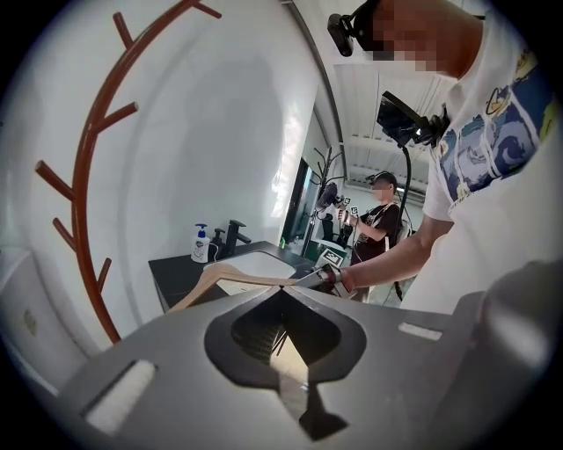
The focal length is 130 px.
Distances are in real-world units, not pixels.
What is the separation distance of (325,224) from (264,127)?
119.59 inches

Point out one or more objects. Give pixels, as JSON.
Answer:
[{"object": "coat rack", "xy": [84, 176]}, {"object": "hanger", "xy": [237, 277]}]

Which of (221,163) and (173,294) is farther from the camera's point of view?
(221,163)

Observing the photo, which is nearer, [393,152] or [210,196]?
[210,196]

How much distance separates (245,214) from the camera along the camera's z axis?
0.829m

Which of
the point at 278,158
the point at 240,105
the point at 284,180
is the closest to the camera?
the point at 240,105

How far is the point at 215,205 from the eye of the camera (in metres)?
0.620

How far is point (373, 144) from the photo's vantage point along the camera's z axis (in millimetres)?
2287

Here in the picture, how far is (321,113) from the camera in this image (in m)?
1.688

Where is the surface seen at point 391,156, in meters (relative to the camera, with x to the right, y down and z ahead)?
(2.686, -1.650, 2.518)

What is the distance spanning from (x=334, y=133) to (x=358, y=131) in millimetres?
568

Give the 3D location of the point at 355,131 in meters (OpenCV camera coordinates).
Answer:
(1.525, -1.905, 2.201)

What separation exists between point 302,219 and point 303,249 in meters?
1.149

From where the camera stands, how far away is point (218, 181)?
1.947ft

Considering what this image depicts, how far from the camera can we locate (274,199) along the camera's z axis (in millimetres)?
1064

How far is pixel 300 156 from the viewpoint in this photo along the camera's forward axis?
4.079 ft

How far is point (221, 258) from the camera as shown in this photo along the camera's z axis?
62.3cm

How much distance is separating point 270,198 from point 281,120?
593 mm
